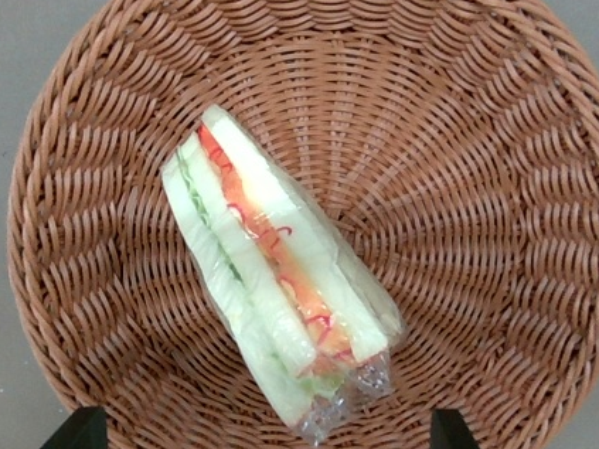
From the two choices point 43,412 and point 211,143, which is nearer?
point 211,143

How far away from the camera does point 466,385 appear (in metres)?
0.30

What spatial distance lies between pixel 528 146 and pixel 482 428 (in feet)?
0.48

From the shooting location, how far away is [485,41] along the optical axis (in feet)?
0.82

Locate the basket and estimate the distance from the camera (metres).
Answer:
(494, 149), 0.284 metres

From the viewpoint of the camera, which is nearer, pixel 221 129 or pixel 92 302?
pixel 221 129

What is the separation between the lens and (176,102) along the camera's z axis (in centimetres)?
28.7

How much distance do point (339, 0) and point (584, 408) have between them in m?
0.27

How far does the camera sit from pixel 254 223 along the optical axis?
0.732ft

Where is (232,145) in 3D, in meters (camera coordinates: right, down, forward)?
(-0.029, -0.035, 0.245)

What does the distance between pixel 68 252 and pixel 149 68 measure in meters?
0.10

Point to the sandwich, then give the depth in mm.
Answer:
(275,276), 208 mm

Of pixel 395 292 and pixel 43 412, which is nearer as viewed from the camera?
pixel 395 292

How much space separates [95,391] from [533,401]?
0.22m

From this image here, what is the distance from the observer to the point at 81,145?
264mm

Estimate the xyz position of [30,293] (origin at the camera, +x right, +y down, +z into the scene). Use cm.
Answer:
(-12.5, 3.2, 25.7)

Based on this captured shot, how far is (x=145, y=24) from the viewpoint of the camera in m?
0.24

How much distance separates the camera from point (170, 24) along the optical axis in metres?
0.25

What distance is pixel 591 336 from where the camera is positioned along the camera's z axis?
253mm
